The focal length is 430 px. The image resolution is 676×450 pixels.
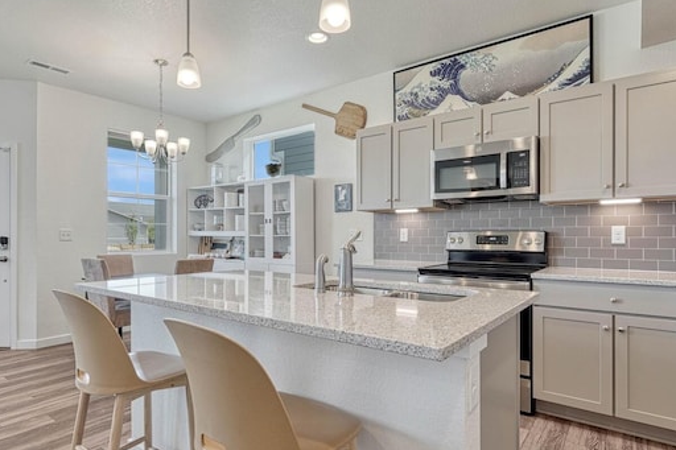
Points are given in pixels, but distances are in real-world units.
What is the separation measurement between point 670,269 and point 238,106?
446 cm

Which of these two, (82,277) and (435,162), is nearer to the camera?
(435,162)

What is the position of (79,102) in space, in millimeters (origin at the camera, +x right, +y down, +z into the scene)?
(-2876, -1367, 4657)

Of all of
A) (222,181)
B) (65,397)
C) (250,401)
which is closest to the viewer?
(250,401)

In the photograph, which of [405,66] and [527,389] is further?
[405,66]

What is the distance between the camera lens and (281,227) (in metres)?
4.67

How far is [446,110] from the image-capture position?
3638mm

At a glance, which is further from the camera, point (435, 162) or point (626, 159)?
point (435, 162)

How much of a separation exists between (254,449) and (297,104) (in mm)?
4299

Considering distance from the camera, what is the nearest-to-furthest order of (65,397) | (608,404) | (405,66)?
(608,404) < (65,397) < (405,66)

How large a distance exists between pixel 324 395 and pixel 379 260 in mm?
2571

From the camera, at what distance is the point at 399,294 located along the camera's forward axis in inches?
79.3

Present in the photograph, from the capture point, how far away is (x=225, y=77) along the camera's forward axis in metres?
4.19

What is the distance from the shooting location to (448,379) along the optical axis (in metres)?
1.18

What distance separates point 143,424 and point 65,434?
753mm

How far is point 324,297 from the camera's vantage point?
1659mm

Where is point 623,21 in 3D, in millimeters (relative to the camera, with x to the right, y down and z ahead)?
(1919, -1368, 2947)

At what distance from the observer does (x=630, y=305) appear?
243 cm

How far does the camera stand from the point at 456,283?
3013 mm

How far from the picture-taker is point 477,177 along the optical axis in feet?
10.5

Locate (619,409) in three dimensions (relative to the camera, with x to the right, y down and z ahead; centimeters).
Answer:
(159, 105, 247)

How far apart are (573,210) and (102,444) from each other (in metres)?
3.37

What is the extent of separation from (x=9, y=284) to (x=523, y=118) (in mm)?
5077
